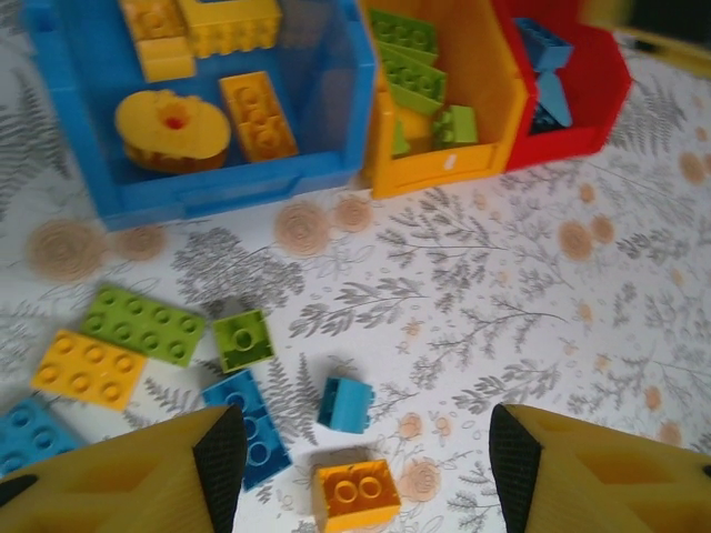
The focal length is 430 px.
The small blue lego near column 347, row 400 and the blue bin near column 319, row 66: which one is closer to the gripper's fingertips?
The small blue lego.
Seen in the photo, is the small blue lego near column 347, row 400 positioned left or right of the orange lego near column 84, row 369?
Right.
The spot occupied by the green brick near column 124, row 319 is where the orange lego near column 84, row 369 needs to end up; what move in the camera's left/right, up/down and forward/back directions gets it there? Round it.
Right: 0 inches / up: 1 inch / forward: 1 inch.
